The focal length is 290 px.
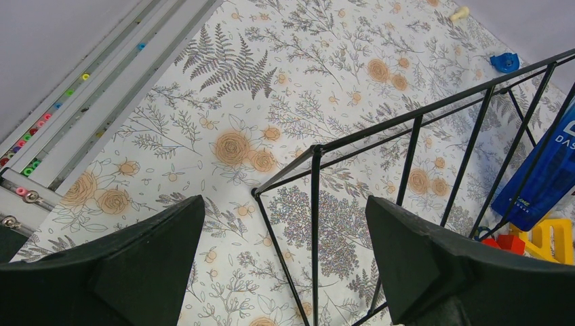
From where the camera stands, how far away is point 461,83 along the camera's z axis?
512 millimetres

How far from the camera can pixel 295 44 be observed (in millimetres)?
422

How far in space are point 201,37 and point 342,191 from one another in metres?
0.277

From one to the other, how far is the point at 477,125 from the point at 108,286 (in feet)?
0.953

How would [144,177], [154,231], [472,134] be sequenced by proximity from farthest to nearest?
[144,177]
[472,134]
[154,231]

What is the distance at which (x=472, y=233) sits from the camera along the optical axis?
0.437 meters

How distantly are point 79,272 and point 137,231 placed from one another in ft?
0.112

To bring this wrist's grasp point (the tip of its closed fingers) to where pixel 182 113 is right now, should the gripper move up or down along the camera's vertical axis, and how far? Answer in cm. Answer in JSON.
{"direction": "up", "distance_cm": 8.3}

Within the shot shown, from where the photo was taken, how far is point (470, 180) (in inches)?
18.65

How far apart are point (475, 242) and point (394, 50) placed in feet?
1.513

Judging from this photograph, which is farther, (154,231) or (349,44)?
(349,44)

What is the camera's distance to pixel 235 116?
37.2 centimetres

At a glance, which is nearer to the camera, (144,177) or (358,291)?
(144,177)

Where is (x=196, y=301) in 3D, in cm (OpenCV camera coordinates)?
(-10.1, 14.7, 31.6)

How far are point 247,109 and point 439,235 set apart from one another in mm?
319

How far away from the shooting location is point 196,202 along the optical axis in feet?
0.456

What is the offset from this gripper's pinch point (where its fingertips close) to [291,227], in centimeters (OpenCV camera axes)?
(0.5, 5.8, 21.6)

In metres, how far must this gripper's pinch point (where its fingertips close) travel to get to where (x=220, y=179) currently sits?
0.217

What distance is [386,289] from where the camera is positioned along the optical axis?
122 millimetres

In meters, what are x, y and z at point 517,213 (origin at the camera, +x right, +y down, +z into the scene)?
(0.349, 0.072, 0.441)

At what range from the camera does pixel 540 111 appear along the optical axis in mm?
565

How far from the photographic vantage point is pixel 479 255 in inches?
2.84

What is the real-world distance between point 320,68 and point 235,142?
0.559ft

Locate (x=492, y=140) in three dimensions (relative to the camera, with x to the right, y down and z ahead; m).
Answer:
(0.358, -0.045, 0.507)

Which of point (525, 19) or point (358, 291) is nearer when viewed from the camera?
point (358, 291)

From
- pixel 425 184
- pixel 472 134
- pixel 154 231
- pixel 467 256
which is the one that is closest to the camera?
pixel 467 256

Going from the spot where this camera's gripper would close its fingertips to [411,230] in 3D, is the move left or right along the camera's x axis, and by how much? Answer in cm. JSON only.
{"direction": "right", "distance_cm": 4.3}
